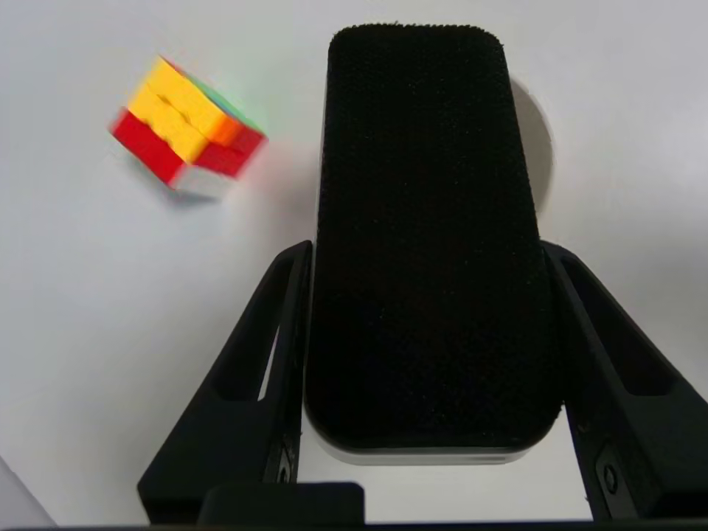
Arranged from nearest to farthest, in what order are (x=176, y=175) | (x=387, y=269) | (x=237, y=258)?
(x=387, y=269), (x=176, y=175), (x=237, y=258)

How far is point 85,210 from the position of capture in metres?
0.374

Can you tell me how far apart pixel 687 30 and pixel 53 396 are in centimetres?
50.0

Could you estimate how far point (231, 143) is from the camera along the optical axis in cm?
30.3

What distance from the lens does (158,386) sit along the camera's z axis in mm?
356

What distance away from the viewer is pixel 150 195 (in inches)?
14.10

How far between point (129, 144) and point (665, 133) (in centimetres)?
31.7

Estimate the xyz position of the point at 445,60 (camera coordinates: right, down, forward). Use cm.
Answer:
(2.4, -5.3, 12.1)

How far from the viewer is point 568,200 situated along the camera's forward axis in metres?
0.275

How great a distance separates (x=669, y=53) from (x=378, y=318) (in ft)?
0.900

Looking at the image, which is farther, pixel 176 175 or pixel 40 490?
pixel 40 490

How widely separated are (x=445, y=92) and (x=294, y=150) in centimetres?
22.1

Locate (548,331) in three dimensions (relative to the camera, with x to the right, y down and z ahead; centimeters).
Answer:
(3.9, 1.3, 9.2)

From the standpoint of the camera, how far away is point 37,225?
15.24 inches

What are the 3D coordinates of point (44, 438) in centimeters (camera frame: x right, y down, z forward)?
(-24.1, 13.5, 38.5)

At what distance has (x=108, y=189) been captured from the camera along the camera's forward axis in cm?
36.9

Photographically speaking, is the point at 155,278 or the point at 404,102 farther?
the point at 155,278

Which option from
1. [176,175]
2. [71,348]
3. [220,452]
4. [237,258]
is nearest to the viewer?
[220,452]

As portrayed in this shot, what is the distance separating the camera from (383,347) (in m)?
0.092

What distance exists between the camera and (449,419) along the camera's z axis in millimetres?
86

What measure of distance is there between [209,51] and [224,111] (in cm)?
8.9

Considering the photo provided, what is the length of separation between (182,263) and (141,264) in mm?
35
